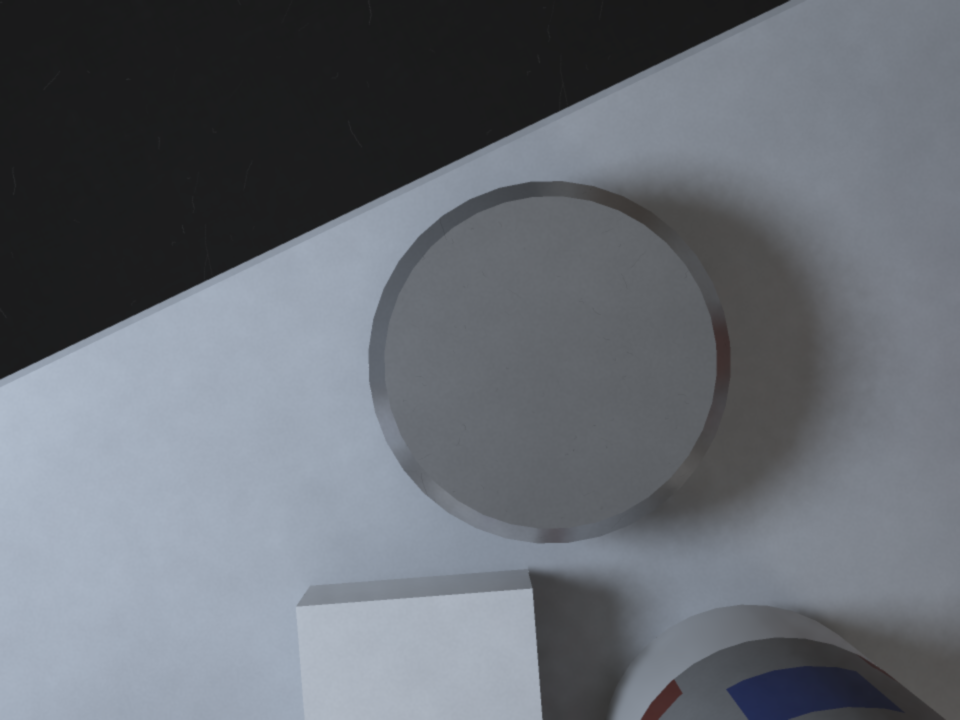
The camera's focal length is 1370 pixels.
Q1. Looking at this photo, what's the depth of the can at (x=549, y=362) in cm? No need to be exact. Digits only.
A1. 32

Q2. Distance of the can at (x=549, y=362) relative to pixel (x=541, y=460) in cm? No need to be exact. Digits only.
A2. 2

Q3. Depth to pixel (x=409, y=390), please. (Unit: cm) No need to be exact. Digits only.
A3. 32

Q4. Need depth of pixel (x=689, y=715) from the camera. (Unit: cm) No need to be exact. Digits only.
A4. 29

